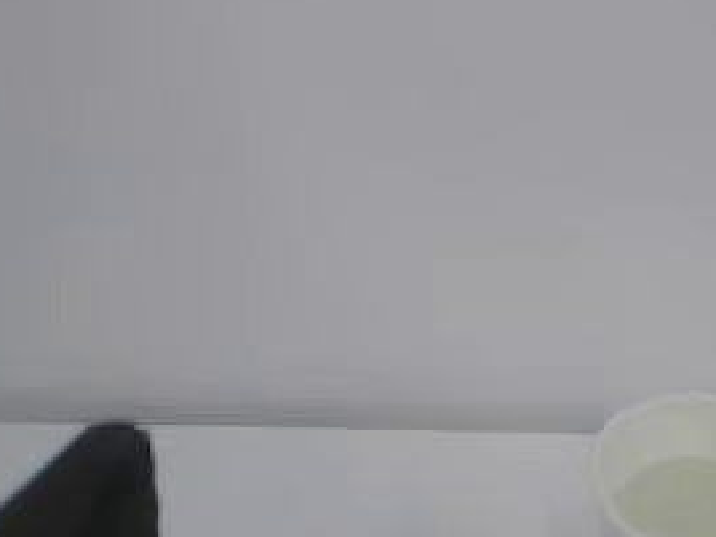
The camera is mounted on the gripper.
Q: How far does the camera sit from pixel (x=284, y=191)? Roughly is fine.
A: Approximately 631 millimeters
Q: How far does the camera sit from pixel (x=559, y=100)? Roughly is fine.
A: Approximately 583 millimeters
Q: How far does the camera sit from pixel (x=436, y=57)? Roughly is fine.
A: Approximately 578 millimeters
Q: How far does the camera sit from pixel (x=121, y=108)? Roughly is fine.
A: Approximately 616 millimeters
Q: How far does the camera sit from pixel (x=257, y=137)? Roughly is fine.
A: Approximately 615 millimeters
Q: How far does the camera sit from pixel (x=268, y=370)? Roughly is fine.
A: Approximately 699 millimeters
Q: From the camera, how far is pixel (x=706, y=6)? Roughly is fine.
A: Approximately 547 millimeters
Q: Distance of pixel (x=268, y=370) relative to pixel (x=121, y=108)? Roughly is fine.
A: Approximately 165 millimeters
